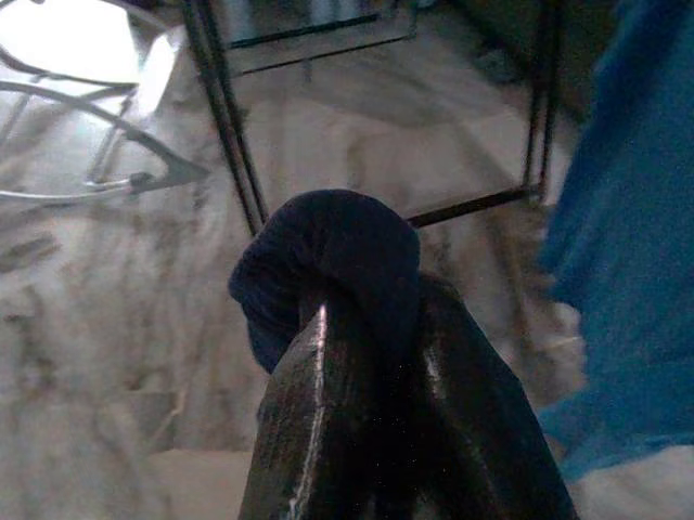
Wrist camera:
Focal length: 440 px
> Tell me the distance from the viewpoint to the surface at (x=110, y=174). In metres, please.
1.003 metres
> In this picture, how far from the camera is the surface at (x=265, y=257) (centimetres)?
7.5 centimetres
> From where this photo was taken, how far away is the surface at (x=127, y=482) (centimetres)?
65.6 centimetres
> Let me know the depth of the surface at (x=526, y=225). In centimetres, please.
91.3 centimetres
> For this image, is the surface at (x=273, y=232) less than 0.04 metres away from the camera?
no
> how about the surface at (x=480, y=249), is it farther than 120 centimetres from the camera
no
